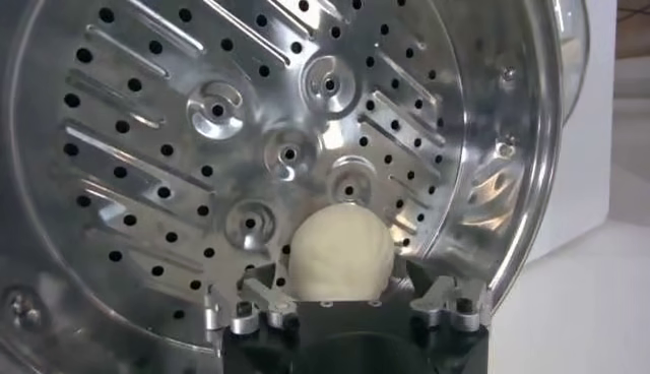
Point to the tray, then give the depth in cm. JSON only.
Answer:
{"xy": [204, 143], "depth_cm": 19.8}

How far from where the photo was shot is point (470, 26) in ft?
0.696

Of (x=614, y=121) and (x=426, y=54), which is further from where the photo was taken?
(x=614, y=121)

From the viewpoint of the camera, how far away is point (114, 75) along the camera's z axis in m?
0.173

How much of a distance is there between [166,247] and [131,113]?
81mm

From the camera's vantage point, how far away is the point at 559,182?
0.535 m

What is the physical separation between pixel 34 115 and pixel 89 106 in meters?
0.024

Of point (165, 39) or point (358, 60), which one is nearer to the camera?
point (165, 39)

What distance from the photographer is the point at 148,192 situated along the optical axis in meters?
0.194

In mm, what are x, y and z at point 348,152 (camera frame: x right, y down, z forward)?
(15, -28, 232)

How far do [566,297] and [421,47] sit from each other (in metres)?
0.461

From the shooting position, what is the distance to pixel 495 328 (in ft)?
1.531

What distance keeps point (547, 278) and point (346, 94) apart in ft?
1.638

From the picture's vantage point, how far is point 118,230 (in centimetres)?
19.3

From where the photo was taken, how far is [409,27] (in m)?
0.226

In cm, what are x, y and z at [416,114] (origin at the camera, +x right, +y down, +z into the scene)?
(6.5, -5.8, 24.4)

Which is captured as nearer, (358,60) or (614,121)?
(358,60)

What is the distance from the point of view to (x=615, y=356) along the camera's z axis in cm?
39.7
